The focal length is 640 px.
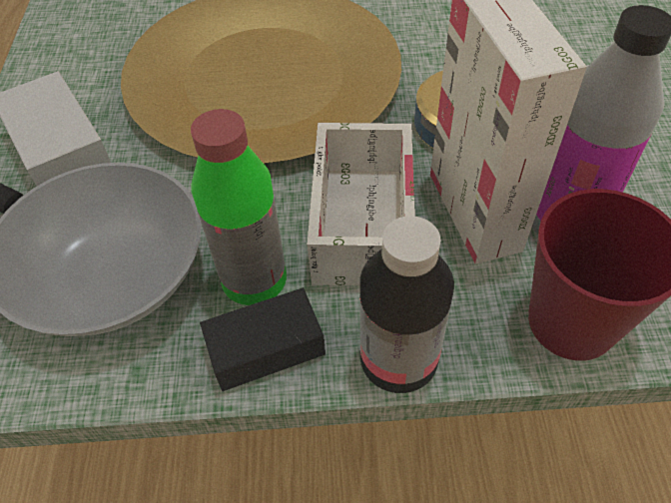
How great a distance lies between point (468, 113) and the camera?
420 millimetres

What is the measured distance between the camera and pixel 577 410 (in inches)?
43.27

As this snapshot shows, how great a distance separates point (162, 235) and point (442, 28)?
0.365m

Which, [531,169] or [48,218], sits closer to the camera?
[531,169]

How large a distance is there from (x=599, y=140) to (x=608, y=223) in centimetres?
5.5

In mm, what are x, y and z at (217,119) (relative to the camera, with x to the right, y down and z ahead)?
(-67, -75, 361)

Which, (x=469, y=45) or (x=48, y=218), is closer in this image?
(x=469, y=45)

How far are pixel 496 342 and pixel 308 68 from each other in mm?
329

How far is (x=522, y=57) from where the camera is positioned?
1.150 feet

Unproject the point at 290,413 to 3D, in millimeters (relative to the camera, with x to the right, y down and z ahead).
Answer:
(-29, 106, 417)

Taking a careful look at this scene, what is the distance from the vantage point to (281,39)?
64.5 cm

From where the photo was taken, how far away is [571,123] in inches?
16.03

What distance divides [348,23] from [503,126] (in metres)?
0.323

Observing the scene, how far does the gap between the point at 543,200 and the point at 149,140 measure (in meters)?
0.340

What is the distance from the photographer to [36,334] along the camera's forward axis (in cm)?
45.6

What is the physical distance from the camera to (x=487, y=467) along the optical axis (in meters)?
1.047

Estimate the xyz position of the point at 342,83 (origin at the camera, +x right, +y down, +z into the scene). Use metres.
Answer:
(0.007, -0.159, 0.601)

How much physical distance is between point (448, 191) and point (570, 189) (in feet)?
0.310

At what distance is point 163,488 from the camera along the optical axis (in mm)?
1048

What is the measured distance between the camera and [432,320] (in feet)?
1.148
